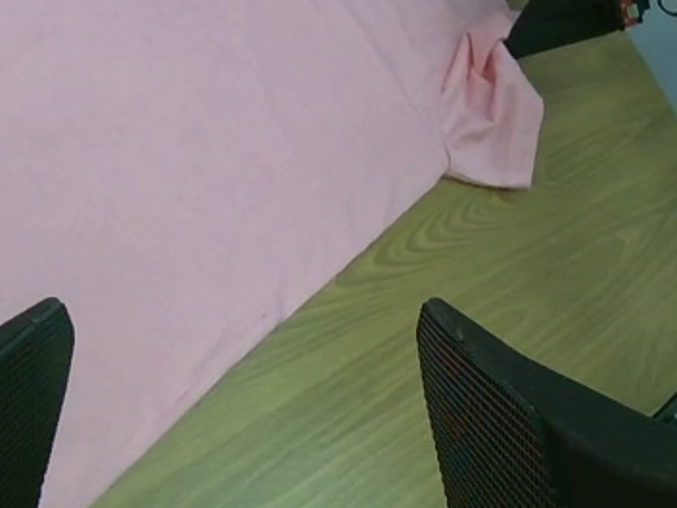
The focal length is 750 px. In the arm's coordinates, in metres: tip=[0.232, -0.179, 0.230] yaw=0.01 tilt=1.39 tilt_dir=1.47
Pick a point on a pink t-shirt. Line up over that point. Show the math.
Pink t-shirt: pixel (127, 54)
Spot straight below the gripper: (10, 474)
Gap right in the picture ≈ 0.027 m
Gap up in the picture ≈ 0.231 m
Picture right, in the arm's axes = (cos(yaw), sin(yaw)) = (cos(0.01), sin(0.01)) = (1.000, 0.010)
Picture up, in the arm's axes = (-sin(yaw), cos(yaw)) = (-0.010, 1.000)
Move = gap right × picture right + gap up × picture up = 0.027 × (1.000, 0.010) + 0.231 × (-0.010, 1.000) = (0.025, 0.231) m
Goal = tip + move = (0.232, -0.179) + (0.025, 0.231) = (0.257, 0.052) m
Length of the move = √(0.025² + 0.231²) = 0.232 m
Lined up to begin with (within 0.02 m)? 0.232 ≥ 0.02, so no
